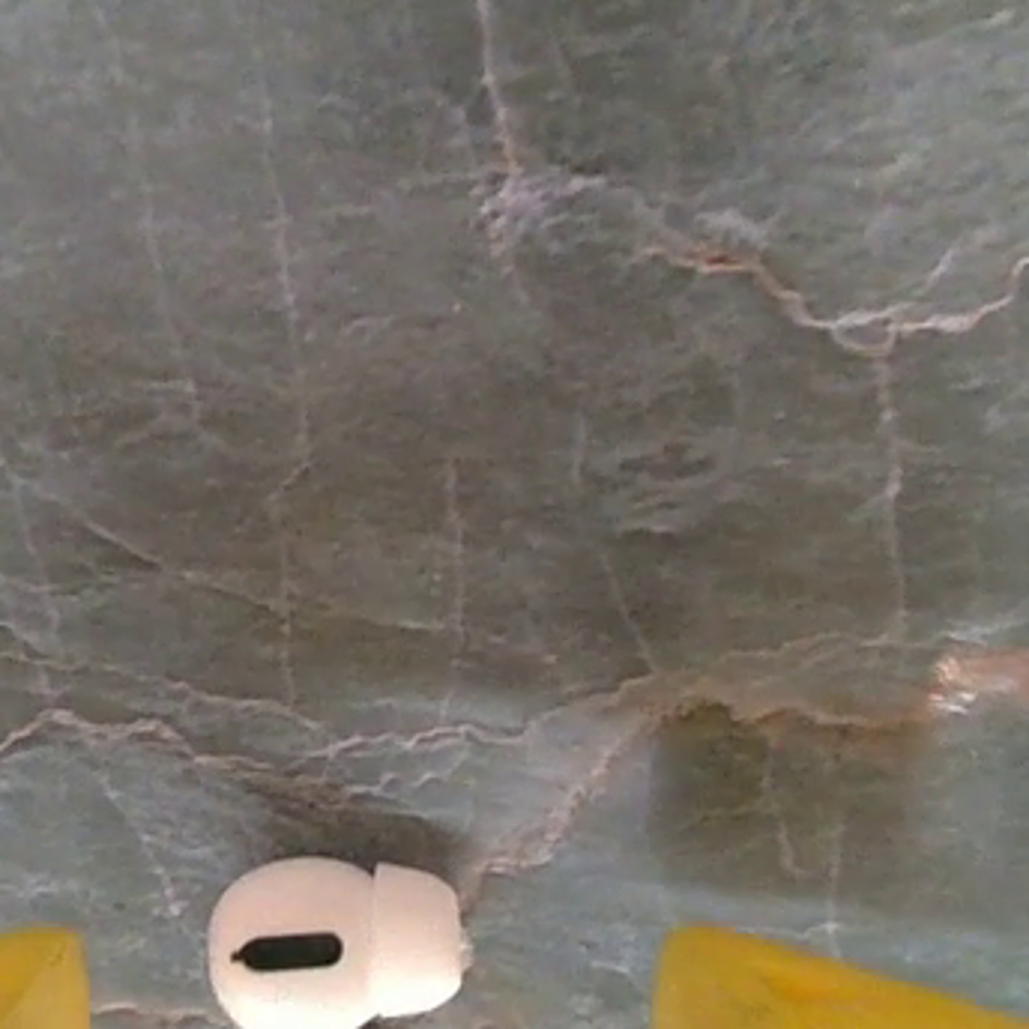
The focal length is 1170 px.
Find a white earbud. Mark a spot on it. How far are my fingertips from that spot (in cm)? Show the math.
Where the fingertips would meet: at (369, 980), depth ≈ 9.3 cm
White earbud: at (333, 955), depth ≈ 9.9 cm
Forward = object depth - fingertip depth = 9.9 - 9.3 = 0.6 cm
Right of the fingertips ≈ -0.3 cm
Down from the fingertips ≈ 0.0 cm
Distance = √(forward² + right² + down²) = √(0.6² + (-0.3)² + 0.0²) = 0.7 cm
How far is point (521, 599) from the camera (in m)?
0.09
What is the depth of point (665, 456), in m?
0.09
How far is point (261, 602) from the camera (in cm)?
9.9
